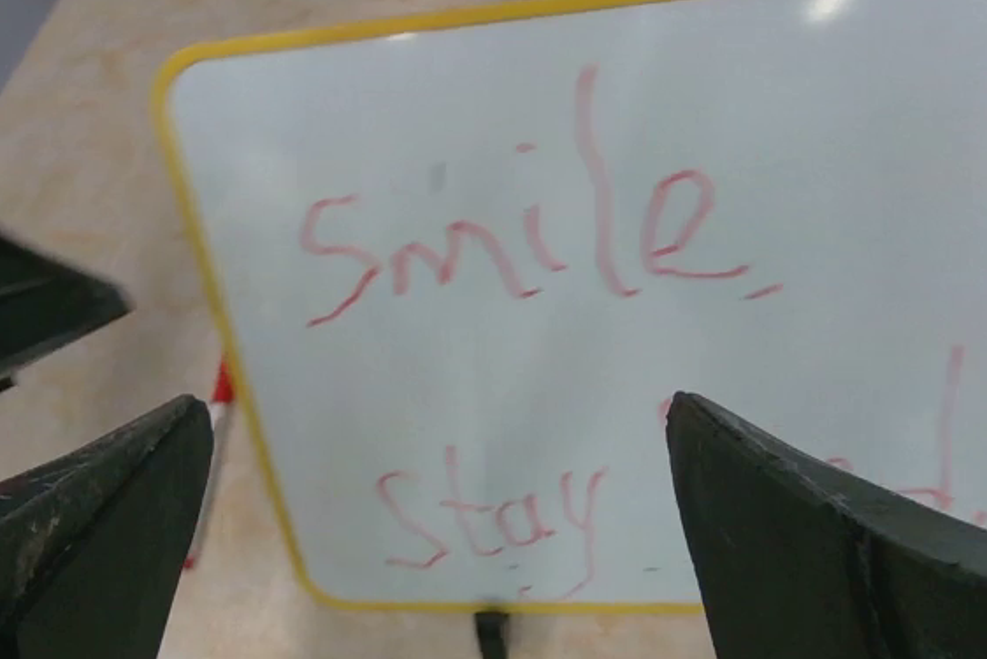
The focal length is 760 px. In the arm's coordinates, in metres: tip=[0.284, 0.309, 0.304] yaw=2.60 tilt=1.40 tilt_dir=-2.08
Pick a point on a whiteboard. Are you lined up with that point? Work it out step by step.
Whiteboard: pixel (778, 190)
Spot straight below the gripper: (556, 610)
Error right in the picture ≈ 0.099 m
Error up in the picture ≈ 0.109 m
Picture right, in the arm's axes = (cos(yaw), sin(yaw)) = (cos(2.60), sin(2.60)) = (-0.857, 0.516)
Picture up, in the arm's axes = (-sin(yaw), cos(yaw)) = (-0.516, -0.857)
Move = error right × picture right + error up × picture up = 0.099 × (-0.857, 0.516) + 0.109 × (-0.516, -0.857) = (-0.141, -0.042) m
Goal = tip + move = (0.284, 0.309) + (-0.141, -0.042) = (0.143, 0.267) m
Distance to move = √((-0.141)² + (-0.042)²) = 0.147 m
Lined up (within 0.02 m)? 0.147 ≥ 0.02, so no
